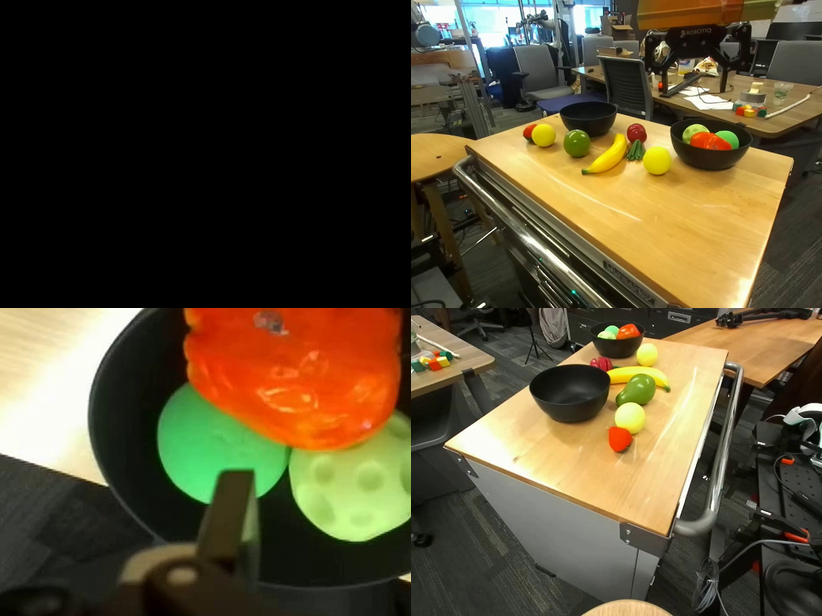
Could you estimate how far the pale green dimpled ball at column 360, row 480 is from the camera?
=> 29.3 cm.
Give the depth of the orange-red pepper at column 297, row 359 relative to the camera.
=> 25.7 cm.
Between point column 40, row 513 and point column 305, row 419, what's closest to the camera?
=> Point column 305, row 419.
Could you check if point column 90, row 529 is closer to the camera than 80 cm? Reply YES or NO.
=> NO.
